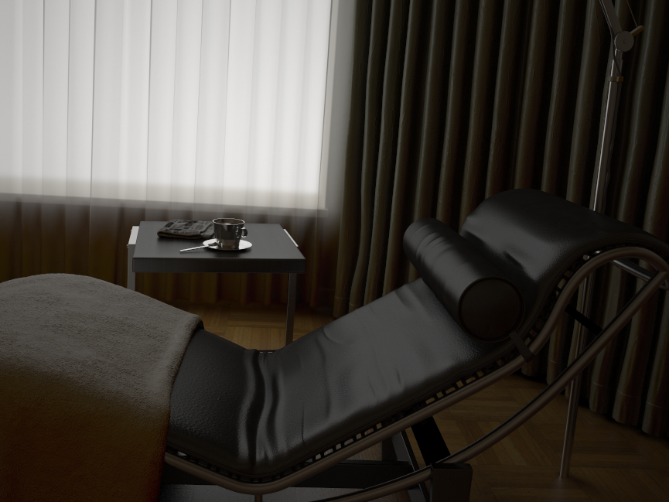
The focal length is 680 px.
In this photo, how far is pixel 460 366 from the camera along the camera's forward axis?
51.4 inches

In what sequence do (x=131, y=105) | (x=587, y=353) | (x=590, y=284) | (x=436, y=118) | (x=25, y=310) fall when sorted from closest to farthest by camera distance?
(x=587, y=353)
(x=25, y=310)
(x=590, y=284)
(x=436, y=118)
(x=131, y=105)

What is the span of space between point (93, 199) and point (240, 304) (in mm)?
815

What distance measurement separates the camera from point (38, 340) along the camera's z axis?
4.35 feet

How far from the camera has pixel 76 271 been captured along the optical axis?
119 inches

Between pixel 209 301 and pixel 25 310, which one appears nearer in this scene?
pixel 25 310

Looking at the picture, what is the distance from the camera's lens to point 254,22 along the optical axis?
2.84 m

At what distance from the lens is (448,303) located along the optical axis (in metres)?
1.33

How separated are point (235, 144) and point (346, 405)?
185 cm

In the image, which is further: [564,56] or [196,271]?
[564,56]

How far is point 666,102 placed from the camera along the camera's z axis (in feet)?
6.80

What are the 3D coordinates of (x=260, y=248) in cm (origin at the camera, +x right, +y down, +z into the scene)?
(-23, -1, 211)

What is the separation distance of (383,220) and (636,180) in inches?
39.0

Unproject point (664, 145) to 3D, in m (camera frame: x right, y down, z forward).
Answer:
(1.01, -0.32, 2.08)

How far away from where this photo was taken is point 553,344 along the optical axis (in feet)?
8.13

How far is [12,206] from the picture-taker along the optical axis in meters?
2.95

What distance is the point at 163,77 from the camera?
2.86 meters

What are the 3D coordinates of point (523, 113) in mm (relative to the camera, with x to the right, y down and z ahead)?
(672, -490, 2414)

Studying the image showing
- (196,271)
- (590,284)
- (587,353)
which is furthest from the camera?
(196,271)

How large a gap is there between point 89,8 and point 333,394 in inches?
84.3

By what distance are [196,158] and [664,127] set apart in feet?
5.98

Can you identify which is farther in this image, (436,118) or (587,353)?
(436,118)

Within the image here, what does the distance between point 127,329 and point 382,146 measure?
1496 millimetres
